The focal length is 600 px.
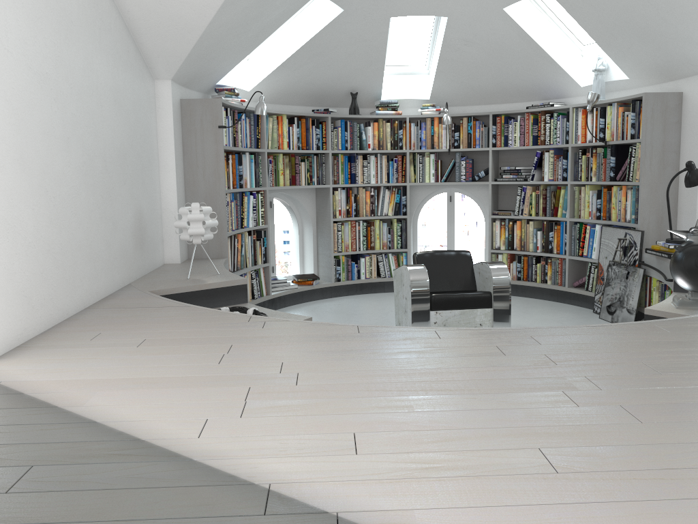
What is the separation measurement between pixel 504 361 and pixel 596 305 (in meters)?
4.05

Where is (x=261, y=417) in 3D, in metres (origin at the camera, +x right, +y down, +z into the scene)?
(-0.26, 0.51, 1.79)

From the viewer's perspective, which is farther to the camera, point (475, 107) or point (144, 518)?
point (475, 107)

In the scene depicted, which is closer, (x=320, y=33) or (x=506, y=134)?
(x=320, y=33)

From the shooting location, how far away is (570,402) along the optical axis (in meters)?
1.87

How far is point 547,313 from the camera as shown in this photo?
5950 millimetres

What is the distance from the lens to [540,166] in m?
6.58

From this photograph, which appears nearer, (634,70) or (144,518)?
(144,518)

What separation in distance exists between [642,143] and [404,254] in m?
2.84

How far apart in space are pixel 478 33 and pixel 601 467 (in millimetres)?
5377

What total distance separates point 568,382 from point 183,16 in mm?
3406

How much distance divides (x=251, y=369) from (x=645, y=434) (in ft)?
4.30

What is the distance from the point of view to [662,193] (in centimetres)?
534

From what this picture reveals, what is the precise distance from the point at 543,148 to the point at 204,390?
17.7 ft

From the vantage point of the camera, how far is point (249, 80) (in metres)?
6.11

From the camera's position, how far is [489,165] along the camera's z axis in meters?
6.78

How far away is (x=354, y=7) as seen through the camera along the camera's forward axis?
566 cm

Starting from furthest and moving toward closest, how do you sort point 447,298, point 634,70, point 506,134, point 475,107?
1. point 475,107
2. point 506,134
3. point 634,70
4. point 447,298

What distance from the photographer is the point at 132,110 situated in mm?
4234

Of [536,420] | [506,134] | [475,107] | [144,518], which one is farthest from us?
[475,107]

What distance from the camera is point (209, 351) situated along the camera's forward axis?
2.48 meters

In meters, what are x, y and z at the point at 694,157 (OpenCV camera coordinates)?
(2.92, -0.73, 5.11)

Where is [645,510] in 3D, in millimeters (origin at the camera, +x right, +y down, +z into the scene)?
(622, 560, 1269)
